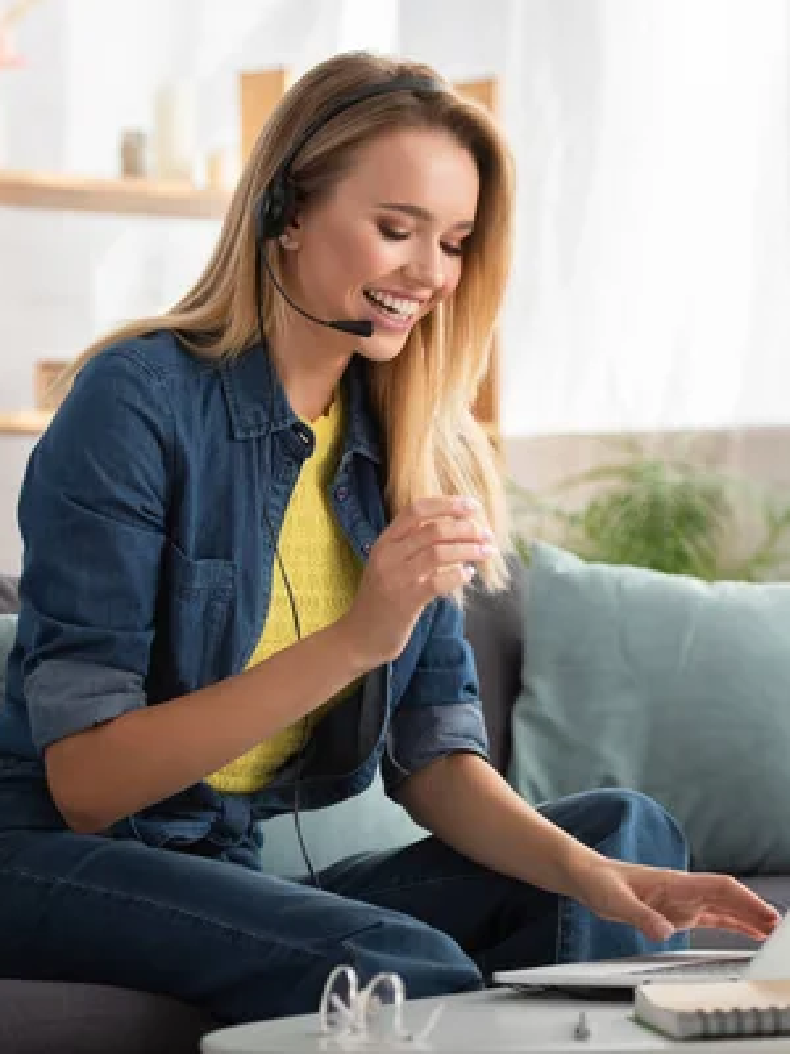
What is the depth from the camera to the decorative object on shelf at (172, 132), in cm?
452.7
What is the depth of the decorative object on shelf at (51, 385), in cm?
460.4
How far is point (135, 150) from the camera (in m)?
4.520
